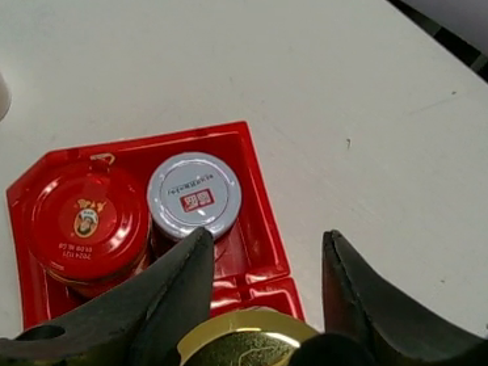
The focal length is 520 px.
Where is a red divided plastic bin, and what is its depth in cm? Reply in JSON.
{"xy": [252, 266], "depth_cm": 36.0}
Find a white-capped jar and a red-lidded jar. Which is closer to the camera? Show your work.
White-capped jar: at (193, 192), depth ~ 33.6 cm
Red-lidded jar: at (88, 222), depth ~ 27.4 cm
Compare the depths: 27.4 < 33.6
Closer: red-lidded jar
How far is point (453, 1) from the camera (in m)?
0.55
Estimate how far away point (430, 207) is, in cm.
48.0
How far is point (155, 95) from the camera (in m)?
0.46
